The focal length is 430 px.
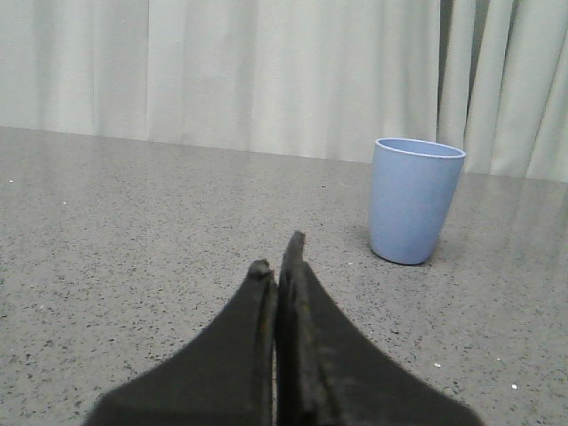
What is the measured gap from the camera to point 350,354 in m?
0.07

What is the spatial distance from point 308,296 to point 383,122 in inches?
28.64

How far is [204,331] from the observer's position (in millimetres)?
82

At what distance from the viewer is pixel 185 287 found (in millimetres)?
328

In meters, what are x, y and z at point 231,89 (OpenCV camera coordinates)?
(-0.094, -0.182, 0.762)

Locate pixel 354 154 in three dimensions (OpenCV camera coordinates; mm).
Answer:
(129, -71, 805)

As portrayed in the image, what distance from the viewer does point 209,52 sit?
2.426 ft

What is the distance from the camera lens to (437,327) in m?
0.31

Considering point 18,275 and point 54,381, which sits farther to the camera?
point 18,275

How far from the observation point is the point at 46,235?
389 millimetres

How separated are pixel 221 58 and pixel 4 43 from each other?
362mm

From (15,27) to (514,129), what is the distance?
0.88 m

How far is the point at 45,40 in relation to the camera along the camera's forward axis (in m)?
0.73

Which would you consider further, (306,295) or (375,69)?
(375,69)

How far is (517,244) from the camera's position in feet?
1.58

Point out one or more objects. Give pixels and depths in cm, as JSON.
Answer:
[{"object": "blue cup", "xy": [414, 200], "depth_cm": 37.2}]

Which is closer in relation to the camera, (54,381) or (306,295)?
(306,295)

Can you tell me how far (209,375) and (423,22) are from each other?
2.501 feet
